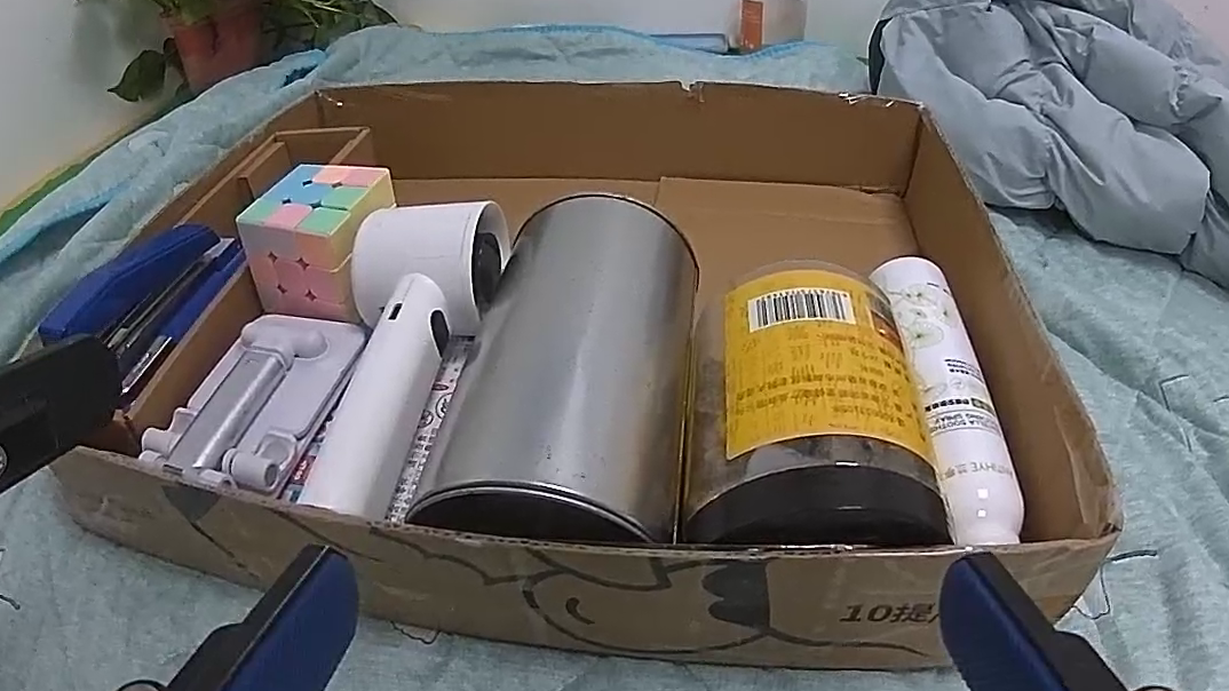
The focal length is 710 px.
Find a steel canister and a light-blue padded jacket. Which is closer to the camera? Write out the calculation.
Steel canister: pixel (573, 378), depth ≈ 21.0 cm
Light-blue padded jacket: pixel (1111, 126), depth ≈ 41.3 cm
Comparison: 21.0 < 41.3
Closer: steel canister
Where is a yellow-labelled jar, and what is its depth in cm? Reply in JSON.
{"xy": [814, 400], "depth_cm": 19.6}
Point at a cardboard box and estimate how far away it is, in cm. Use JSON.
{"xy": [734, 612], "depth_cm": 19.2}
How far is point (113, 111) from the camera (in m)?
0.764
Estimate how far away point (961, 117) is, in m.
0.454
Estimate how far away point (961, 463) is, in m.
0.223
